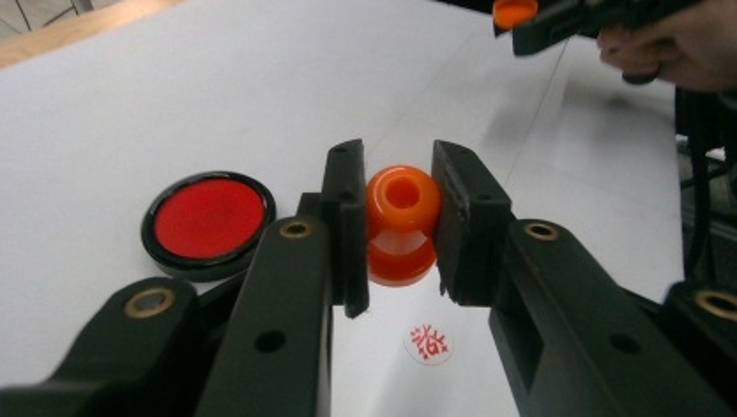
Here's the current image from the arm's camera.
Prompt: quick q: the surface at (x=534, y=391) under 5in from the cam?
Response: yes

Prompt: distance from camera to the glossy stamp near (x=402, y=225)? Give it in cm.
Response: 9.6cm

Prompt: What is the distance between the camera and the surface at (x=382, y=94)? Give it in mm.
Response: 320mm

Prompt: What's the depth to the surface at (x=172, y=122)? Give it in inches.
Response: 10.8in

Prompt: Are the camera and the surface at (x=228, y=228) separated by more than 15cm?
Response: yes

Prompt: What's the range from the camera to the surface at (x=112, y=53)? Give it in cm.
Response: 33.3cm

